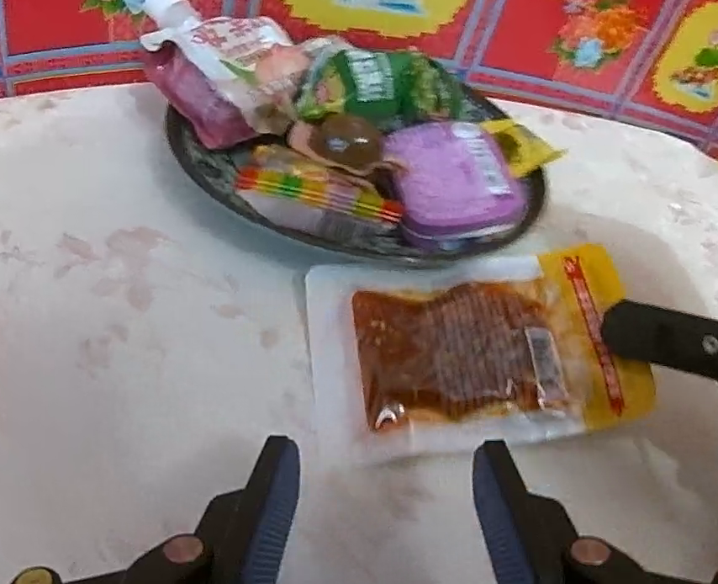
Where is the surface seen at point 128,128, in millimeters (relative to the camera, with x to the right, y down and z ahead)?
(-109, -78, 217)

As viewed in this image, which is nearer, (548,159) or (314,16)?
(548,159)

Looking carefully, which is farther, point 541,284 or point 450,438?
point 541,284

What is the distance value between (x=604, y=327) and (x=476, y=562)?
3.41 inches

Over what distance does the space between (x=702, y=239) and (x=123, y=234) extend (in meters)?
0.313

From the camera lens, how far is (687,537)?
0.144 m

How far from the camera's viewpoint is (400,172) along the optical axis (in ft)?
0.633

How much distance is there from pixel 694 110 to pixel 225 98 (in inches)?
16.33

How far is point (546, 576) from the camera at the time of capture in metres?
0.068

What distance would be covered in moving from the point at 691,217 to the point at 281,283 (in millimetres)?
266

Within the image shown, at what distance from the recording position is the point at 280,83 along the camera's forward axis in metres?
0.193

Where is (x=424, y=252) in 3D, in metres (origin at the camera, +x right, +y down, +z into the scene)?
(0.024, -0.014, 0.184)

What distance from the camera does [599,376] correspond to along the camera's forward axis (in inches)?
6.16

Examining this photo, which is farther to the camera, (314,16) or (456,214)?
(314,16)

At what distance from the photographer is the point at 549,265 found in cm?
18.0

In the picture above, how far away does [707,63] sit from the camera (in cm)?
33.3

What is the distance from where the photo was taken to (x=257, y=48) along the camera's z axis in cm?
21.3

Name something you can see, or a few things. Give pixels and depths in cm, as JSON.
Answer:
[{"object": "purple tin", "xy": [454, 173], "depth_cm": 19.1}, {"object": "dark plate", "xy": [203, 164], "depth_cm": 19.3}, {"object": "pale flowered bench", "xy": [10, 333], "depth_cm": 14.1}, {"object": "flat snack packet", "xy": [472, 358], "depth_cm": 16.1}, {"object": "spouted pouch", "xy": [203, 55], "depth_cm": 18.4}]
